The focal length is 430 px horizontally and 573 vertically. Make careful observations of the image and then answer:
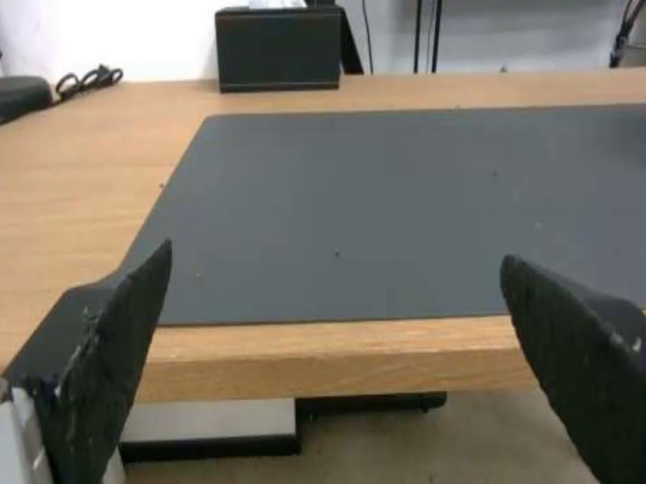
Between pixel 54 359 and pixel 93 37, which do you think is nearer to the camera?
pixel 54 359

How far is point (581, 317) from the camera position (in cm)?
9.7

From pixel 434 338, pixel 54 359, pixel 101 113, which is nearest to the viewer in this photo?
pixel 54 359

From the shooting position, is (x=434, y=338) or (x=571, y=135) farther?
(x=571, y=135)

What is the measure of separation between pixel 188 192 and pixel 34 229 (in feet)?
0.424

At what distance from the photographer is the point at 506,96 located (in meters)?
0.673

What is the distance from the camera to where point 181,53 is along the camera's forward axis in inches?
31.86

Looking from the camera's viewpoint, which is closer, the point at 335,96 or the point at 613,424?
the point at 613,424

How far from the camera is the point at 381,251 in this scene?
315 millimetres

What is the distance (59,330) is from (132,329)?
0.020 m

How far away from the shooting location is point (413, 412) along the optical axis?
127.6cm

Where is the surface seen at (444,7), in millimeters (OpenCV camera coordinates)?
(812, -1179, 2949)

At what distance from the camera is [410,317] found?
262 millimetres

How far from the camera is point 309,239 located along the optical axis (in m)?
0.327

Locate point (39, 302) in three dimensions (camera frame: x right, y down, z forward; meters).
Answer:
(-0.189, 0.030, 0.271)

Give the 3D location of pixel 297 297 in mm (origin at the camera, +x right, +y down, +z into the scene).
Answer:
(-17, 27, 275)

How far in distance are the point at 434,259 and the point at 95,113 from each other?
0.546 meters

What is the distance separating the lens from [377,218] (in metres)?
0.353

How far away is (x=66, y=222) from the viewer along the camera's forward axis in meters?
0.354

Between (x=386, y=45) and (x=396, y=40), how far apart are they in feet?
0.225

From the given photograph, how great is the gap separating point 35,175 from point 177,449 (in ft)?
2.791

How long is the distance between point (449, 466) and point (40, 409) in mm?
1211

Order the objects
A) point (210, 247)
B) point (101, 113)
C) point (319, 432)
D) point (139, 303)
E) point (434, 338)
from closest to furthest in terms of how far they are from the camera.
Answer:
1. point (139, 303)
2. point (434, 338)
3. point (210, 247)
4. point (101, 113)
5. point (319, 432)
